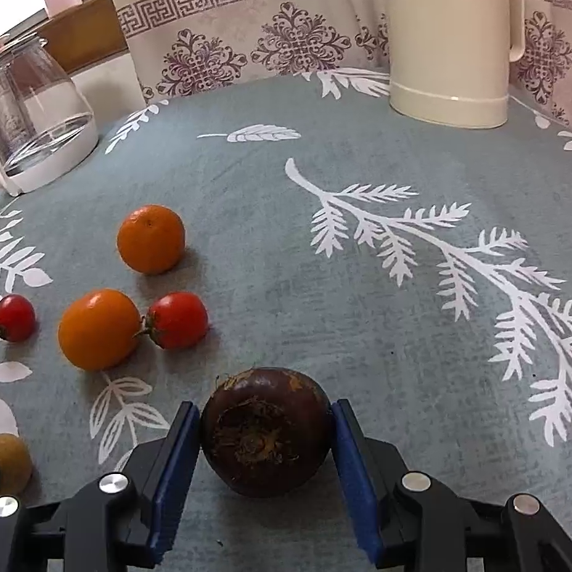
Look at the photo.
How far is the yellow-brown fruit at (13, 462) from me, looking through this camera?

0.129 meters

What width must the gripper clear to close on the tomato at (177, 320)?

0.029 meters

The tomato at (177, 320) and the mangosteen at (267, 439): which is further from the camera?

the tomato

